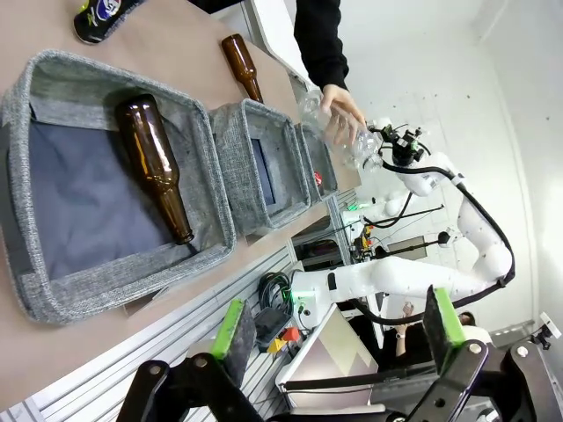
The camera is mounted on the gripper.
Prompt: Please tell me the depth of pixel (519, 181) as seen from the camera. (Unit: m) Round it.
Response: 2.84

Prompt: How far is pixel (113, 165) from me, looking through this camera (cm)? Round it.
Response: 35

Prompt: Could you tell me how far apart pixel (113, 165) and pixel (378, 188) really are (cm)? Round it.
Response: 341

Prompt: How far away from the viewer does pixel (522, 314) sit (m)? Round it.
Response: 3.12

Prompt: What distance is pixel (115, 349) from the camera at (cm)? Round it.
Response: 42

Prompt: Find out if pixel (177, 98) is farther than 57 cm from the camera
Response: Nope.

